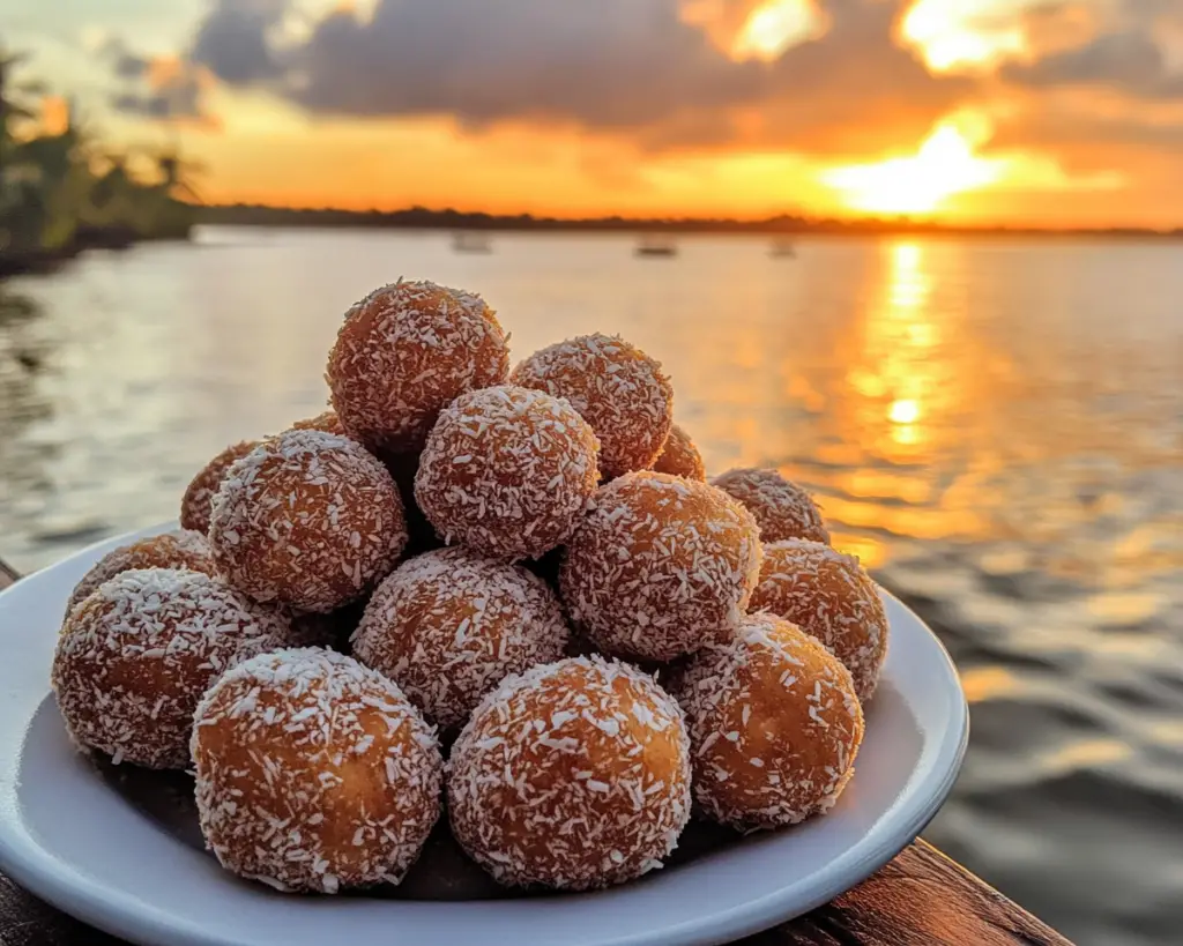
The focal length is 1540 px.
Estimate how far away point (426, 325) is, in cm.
28.9
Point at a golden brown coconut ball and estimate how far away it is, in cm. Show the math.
Pixel: (314, 774)
Edge pixels: (206, 698), (422, 847)
Size in pixels = sqrt((422 - 206)^2 + (847 - 698)^2) = 262 px
Actual size ≈ 4.0 cm
Distance = focal length * actual size / size in pixels = 1540 * 4.0 / 262 = 23.5 cm
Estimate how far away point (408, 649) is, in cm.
26.1
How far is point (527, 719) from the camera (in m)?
0.238
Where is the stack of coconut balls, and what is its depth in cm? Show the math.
Pixel: (480, 625)
Edge pixels: (65, 625), (882, 618)
Size in pixels = sqrt((882 - 65)^2 + (625 - 618)^2) = 817 px
Actual size ≈ 14.0 cm
Distance = focal length * actual size / size in pixels = 1540 * 14.0 / 817 = 26.4 cm
